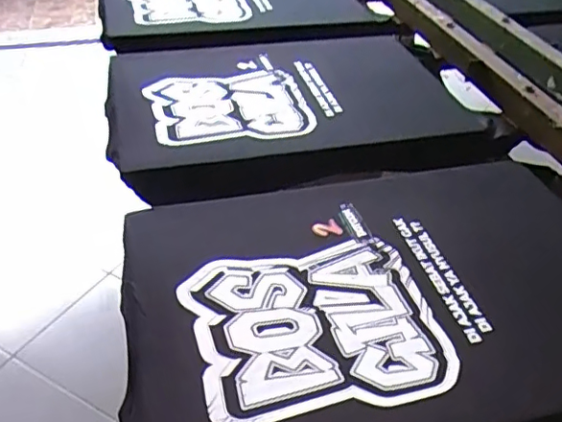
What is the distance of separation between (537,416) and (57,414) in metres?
1.37

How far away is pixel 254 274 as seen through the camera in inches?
26.72

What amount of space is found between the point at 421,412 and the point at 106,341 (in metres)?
1.28

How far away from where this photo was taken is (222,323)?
62.2cm

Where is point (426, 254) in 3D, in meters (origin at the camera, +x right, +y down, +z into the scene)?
(0.180, 0.054, 0.716)

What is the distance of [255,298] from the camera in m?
0.65

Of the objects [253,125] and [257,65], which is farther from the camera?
[257,65]

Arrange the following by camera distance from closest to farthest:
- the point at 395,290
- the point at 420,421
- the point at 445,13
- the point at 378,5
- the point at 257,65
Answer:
1. the point at 420,421
2. the point at 395,290
3. the point at 257,65
4. the point at 445,13
5. the point at 378,5

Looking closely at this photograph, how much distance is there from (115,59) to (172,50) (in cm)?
10.9

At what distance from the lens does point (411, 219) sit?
753mm

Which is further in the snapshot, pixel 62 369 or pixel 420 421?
pixel 62 369

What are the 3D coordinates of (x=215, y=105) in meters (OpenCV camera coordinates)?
(-0.109, -0.174, 0.955)

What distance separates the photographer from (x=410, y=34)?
129.3 cm

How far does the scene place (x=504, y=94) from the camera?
1.02 m

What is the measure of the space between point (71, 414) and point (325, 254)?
3.815 ft

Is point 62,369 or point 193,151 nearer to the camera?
point 193,151

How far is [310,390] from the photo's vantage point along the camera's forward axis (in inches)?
22.28

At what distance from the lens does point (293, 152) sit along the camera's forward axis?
908 mm

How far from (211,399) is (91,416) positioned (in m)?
1.15

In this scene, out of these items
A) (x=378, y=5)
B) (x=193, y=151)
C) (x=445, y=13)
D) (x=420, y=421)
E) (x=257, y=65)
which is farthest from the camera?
(x=378, y=5)

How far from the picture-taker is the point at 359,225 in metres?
0.75

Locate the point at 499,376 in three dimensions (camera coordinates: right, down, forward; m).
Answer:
(0.218, 0.165, 0.576)

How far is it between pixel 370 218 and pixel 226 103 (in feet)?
1.17
